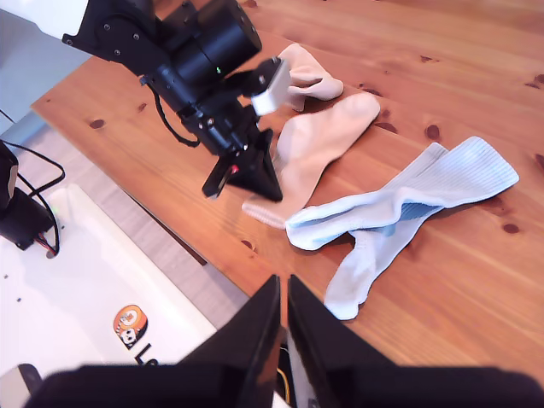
Query: how far away is the point at (15, 85) from the camera in this shot
[inches] Round it. Write numbers in words.
Result: Seventy-three inches
Query: I want to know how far the point at (208, 202) is from the camera. [inches] Round it. Write numbers in words.
Result: Twenty inches
Query: Would you say the point at (264, 250) is behind the point at (369, 279), depth-wise, from the camera's view?
Result: Yes
Query: How far does the camera sit from the point at (479, 32) in inches? Round it. Write numbers in words.
Result: Twenty-one inches
Query: what depth is the point at (64, 367) at
[inches] Round it. Write numbers in words.
Result: Sixteen inches
Query: Please report the distance between the lens and the point at (432, 53). [inches] Round it. Write numbers in words.
Result: Twenty-one inches
Query: How far is the point at (369, 279) away from the point at (432, 53) in inches? Round it. Write numbers in words.
Result: Fourteen inches
